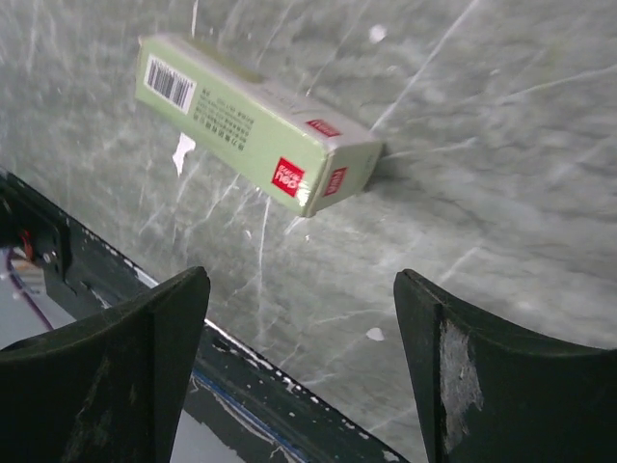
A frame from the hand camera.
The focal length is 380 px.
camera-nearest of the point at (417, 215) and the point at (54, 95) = point at (417, 215)
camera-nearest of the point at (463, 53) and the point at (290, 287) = point at (463, 53)
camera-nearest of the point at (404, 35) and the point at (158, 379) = point at (158, 379)
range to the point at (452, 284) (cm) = 19
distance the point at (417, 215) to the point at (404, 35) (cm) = 8
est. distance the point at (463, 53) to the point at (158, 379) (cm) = 17
